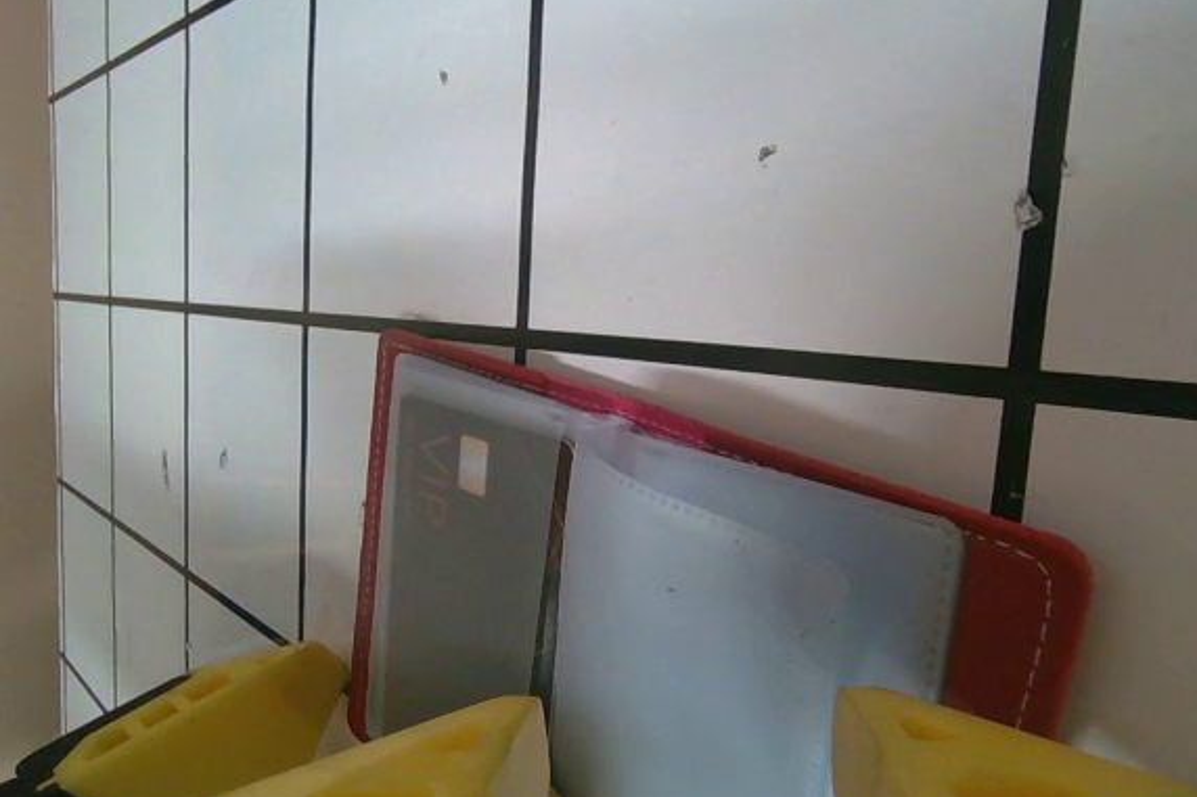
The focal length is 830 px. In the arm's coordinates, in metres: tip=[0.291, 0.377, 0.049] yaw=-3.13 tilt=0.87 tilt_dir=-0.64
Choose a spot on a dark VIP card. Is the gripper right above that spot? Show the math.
Dark VIP card: at (476, 475)
Spot straight below the gripper: (822, 683)
Gap right in the image: about -0.081 m
Gap up in the image: about 0.028 m
Image right, in the arm's axes = (cos(yaw), sin(yaw)) = (cos(-3.13), sin(-3.13)) = (-1.000, -0.012)
Image up, in the arm's axes = (-sin(yaw), cos(yaw)) = (0.012, -1.000)
Move = gap right * image right + gap up * image up = -0.081 * (-1.000, -0.012) + 0.028 * (0.012, -1.000) = (0.081, -0.027) m
Target = tip + move = (0.291, 0.377) + (0.081, -0.027) = (0.372, 0.350) m
Distance to move = sqrt(0.081^2 + (-0.027)^2) = 0.085 m
Lined up (within 0.02 m)? 0.085 >= 0.02, so no
